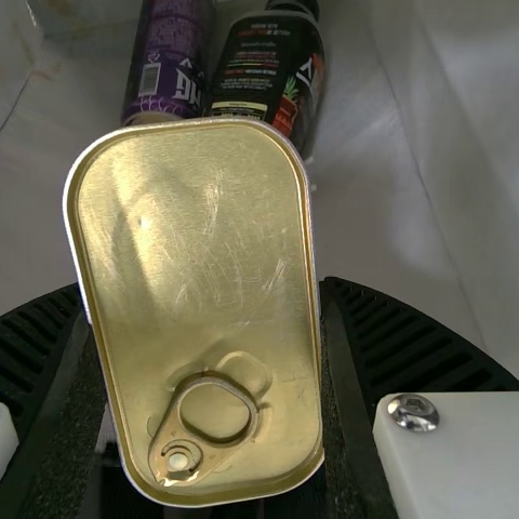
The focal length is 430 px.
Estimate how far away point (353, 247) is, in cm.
27.2
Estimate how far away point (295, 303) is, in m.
0.104
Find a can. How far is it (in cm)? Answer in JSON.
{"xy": [165, 54], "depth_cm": 27.5}
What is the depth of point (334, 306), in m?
0.103
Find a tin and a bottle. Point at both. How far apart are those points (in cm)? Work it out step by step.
Tin: pixel (193, 249), depth ≈ 10.0 cm
Bottle: pixel (268, 65), depth ≈ 25.9 cm
Gap in the image plane ≈ 11.9 cm
Depth gap = 25.9 − 10.0 = 15.9 cm
Distance = √(gap in the image plane² + depth gap²) = √(11.9² + 15.9²) = 19.9 cm
